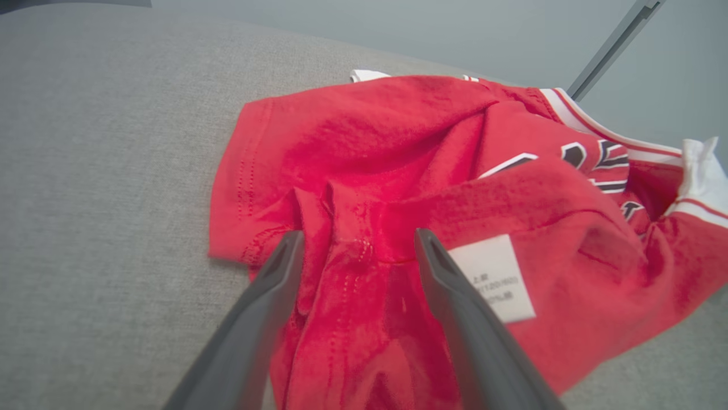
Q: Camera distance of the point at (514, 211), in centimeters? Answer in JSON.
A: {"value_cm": 10.2}
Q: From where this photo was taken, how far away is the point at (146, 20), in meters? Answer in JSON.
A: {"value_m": 0.247}
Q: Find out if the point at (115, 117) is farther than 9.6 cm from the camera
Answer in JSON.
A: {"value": true}
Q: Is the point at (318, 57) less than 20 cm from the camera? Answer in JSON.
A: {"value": false}
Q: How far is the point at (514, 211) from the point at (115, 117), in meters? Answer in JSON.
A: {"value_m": 0.210}
